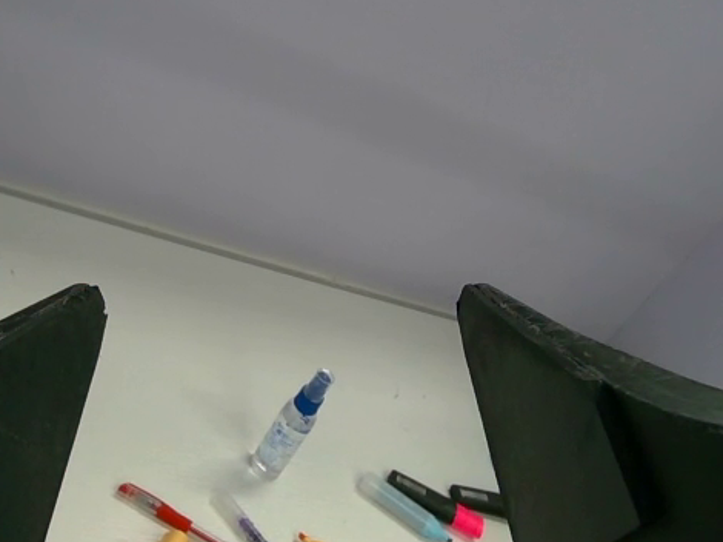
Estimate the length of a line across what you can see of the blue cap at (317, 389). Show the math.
Actual size ≈ 4.1 cm
Edge pixels: (300, 410), (330, 375)
Apparent size = sqrt((330 - 300)^2 + (410 - 375)^2) = 46 px
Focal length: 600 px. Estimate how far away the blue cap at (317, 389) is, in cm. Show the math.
Distance from the camera = focal length * actual size / apparent size = 600 * 4.1 / 46 = 53.5 cm
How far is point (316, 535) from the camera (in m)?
0.532
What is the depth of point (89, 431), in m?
0.518
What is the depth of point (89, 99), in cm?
72.6
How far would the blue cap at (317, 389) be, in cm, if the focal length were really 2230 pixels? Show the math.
Distance from the camera = focal length * actual size / apparent size = 2230 * 4.1 / 46 = 198.8 cm
